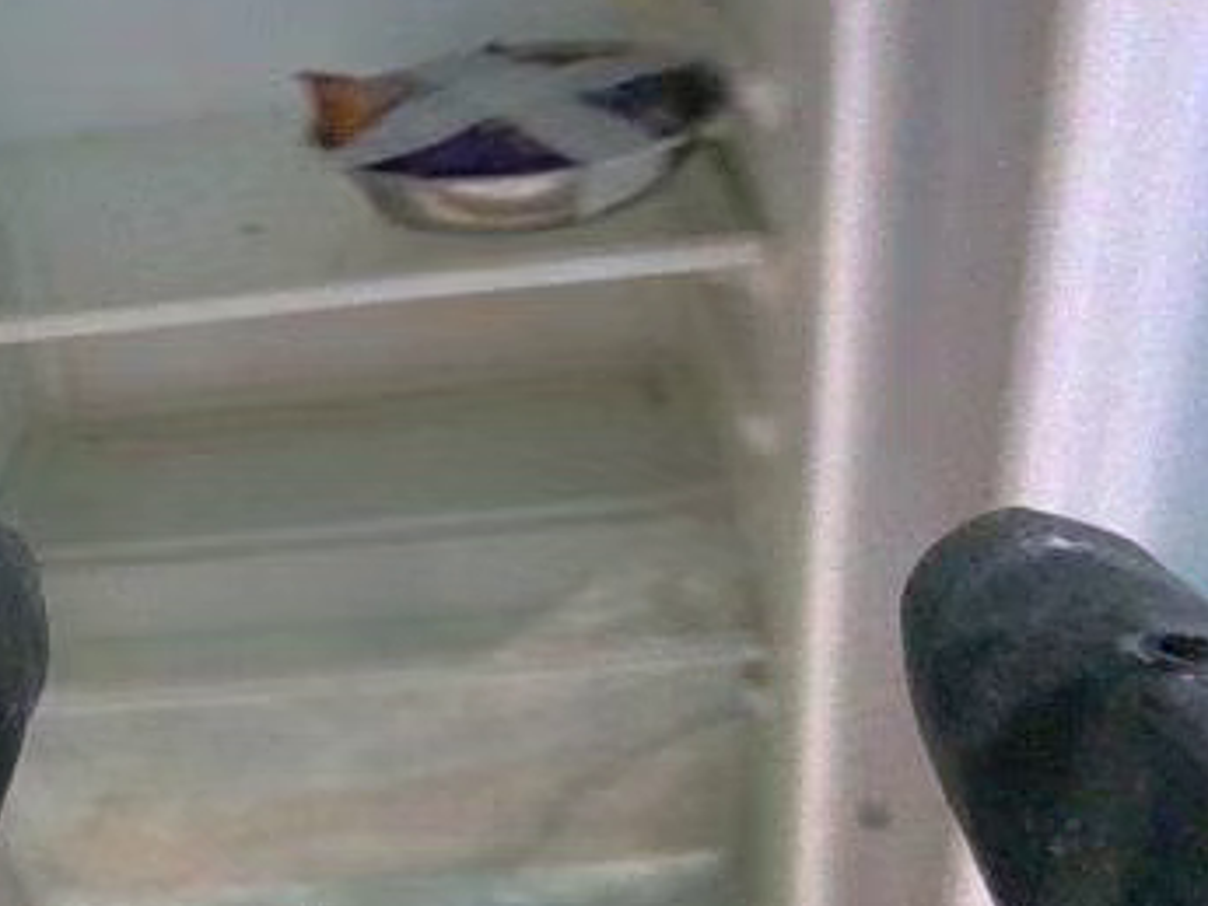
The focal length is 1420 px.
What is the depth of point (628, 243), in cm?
49.6
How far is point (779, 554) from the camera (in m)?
0.531
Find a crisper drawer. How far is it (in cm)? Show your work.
Pixel: (509, 823)
Endpoints: (8, 851), (742, 804)
Size in the image = √((742 - 8)² + (851 - 804)²) = 736 px
Real size ≈ 34.6 cm
Depth = focal length × real size / size in the image = 1420 × 34.6 / 736 = 66.8 cm
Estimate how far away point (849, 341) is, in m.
0.419
